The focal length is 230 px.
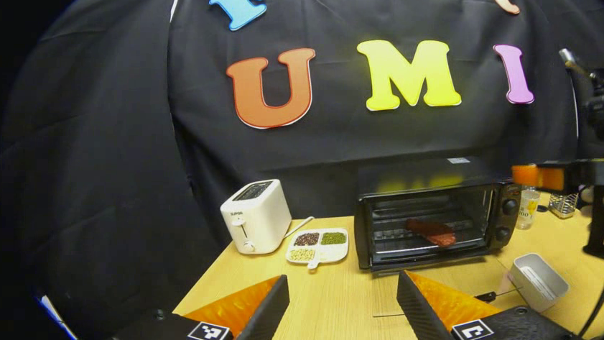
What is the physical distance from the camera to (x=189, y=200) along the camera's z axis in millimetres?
755

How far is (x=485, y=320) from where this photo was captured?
49 mm

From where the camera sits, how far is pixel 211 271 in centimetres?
49.4

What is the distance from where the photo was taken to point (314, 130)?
2.353ft

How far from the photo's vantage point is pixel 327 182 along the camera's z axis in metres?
0.73

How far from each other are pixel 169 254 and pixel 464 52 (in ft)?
4.29

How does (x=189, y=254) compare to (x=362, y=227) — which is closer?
(x=362, y=227)

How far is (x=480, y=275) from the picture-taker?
11.72 inches

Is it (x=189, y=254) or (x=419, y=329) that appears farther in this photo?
(x=189, y=254)

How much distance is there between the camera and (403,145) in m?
0.67

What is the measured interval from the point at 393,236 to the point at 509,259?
0.28 metres

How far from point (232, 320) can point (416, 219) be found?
48.8cm

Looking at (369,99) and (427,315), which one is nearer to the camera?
(427,315)

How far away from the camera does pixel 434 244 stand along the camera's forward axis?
383mm

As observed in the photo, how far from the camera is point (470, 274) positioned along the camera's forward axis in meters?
0.31

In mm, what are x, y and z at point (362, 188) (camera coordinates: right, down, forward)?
(109, 39, 405)

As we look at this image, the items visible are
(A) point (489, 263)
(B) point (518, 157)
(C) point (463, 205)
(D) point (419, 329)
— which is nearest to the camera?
(D) point (419, 329)

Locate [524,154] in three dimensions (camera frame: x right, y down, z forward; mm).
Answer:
(850, -84, 573)

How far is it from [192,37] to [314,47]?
47.6 centimetres

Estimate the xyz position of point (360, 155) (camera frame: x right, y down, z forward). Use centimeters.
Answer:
(18.3, -5.3, 70.7)

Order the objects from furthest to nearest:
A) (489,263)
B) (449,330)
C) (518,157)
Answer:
(518,157), (489,263), (449,330)

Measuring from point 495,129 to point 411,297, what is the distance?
32.43 inches

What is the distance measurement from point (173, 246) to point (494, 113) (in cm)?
125.3
